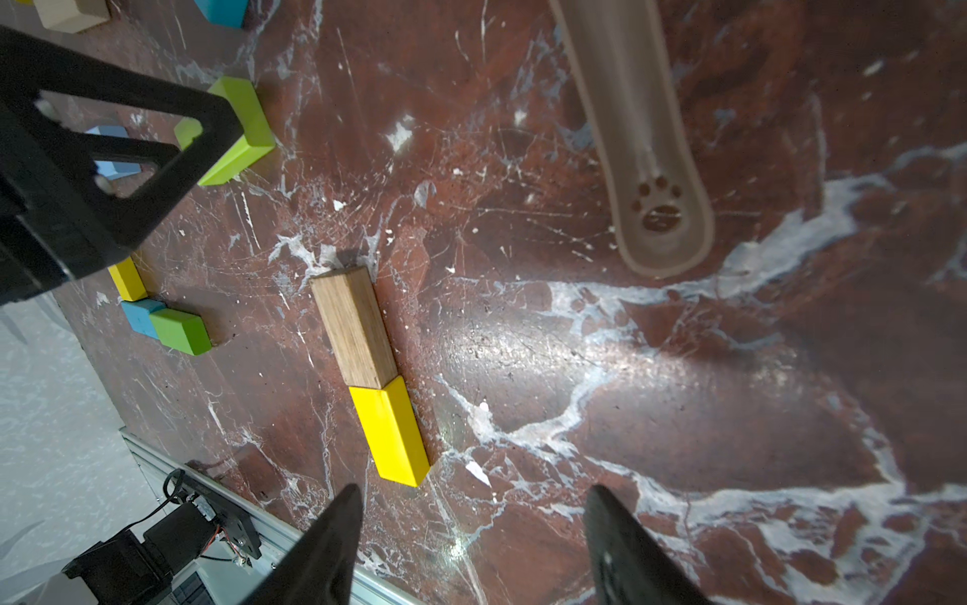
> distance from fingertips to the wood block @ <344, 295>? Tell me briefly.
About 11.0 cm straight-line.
> distance from fingertips to the yellow block @ <384, 408>? Tell me briefly.
About 10.1 cm straight-line.
> distance from fingertips to the blue block @ <142, 307>? Tell me briefly.
About 37.2 cm straight-line.
